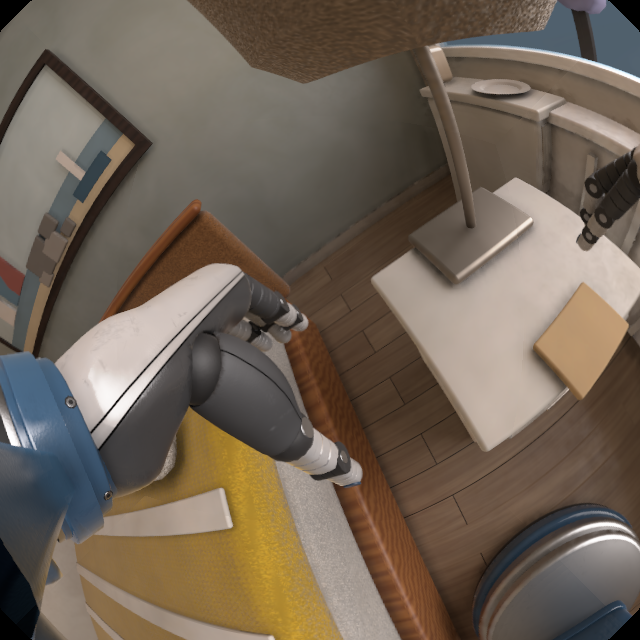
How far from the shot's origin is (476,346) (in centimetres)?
39.2

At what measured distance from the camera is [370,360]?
1.152m

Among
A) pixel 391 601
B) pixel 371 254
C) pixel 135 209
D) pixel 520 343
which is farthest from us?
pixel 371 254

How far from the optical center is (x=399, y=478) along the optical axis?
32.98 inches

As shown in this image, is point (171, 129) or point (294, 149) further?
point (294, 149)

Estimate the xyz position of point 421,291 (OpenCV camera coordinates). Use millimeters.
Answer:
(207, -58, 500)

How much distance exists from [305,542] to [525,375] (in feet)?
1.752

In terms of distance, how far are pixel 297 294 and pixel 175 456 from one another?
4.136ft

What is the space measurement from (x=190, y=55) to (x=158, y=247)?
0.894m

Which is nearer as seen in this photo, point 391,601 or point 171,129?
point 391,601

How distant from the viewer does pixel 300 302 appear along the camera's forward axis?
5.143 feet

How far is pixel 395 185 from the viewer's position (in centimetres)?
141.9

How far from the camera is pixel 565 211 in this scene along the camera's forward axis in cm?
37.0

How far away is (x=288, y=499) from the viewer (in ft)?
1.560

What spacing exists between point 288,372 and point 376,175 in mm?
1210

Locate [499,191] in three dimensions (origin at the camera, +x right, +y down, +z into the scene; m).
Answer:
(0.457, -0.327, 0.493)

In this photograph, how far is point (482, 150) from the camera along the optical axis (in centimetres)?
72.1

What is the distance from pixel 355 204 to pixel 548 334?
1351 millimetres

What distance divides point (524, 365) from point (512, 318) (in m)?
0.089

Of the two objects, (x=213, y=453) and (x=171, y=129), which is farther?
(x=171, y=129)

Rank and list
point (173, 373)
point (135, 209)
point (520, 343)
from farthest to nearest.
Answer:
point (135, 209), point (520, 343), point (173, 373)

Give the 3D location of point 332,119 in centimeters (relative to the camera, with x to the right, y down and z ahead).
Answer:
(6.3, -100.7, 103.2)

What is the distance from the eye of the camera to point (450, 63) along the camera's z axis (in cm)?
67.4
